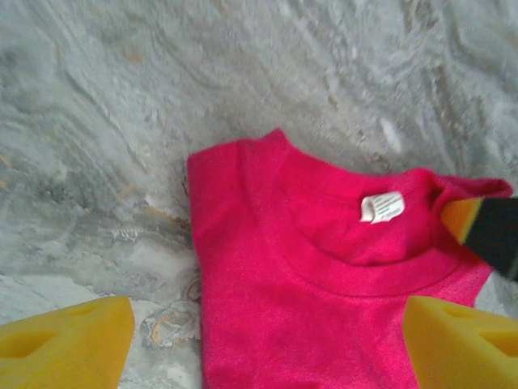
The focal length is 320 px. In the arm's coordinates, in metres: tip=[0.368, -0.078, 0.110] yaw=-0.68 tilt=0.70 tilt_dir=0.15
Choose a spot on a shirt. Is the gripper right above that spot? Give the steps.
Shirt: at (324, 300)
Spot straight below the gripper: (183, 267)
Offset right in the picture: about 0.084 m
Offset up in the picture: about -0.025 m
Picture right, in the arm's axes = (cos(yaw), sin(yaw)) = (cos(-0.68), sin(-0.68)) = (0.778, -0.629)
Picture up, in the arm's axes = (-sin(yaw), cos(yaw)) = (0.629, 0.778)
Move = offset right * picture right + offset up * picture up = 0.084 * (0.778, -0.629) + (-0.025) * (0.629, 0.778) = (0.050, -0.072) m
Target = tip + move = (0.368, -0.078) + (0.050, -0.072) = (0.418, -0.150) m
Distance to move = sqrt(0.050^2 + (-0.072)^2) = 0.088 m
Lined up (within 0.02 m)? 0.088 >= 0.02, so no
